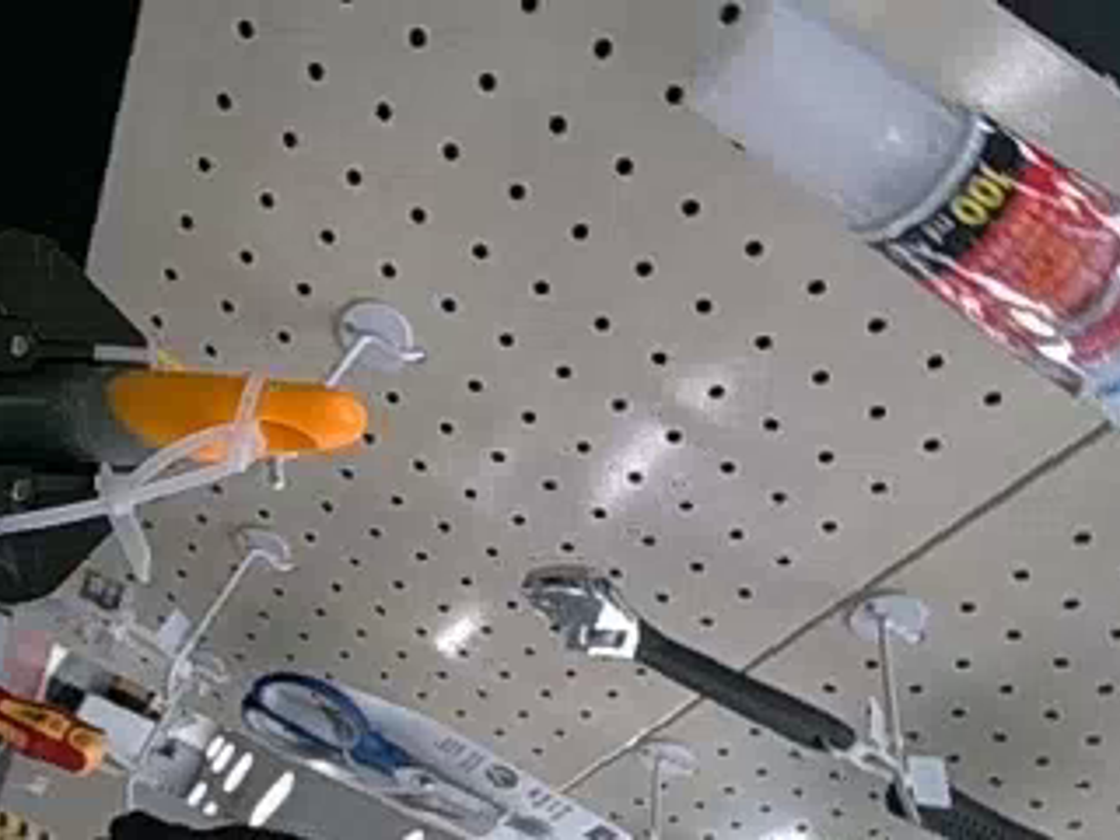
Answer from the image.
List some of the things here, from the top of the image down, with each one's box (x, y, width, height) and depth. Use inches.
1. metal pegboard hook: [266, 301, 161, 189], 13.2 in
2. metal pegboard hook: [168, 528, 126, 158], 17.3 in
3. metal pegboard hook: [847, 592, 101, 230], 14.5 in
4. blue scissors: [242, 672, 266, 161], 14.7 in
5. metal pegboard hook: [637, 738, 63, 102], 18.6 in

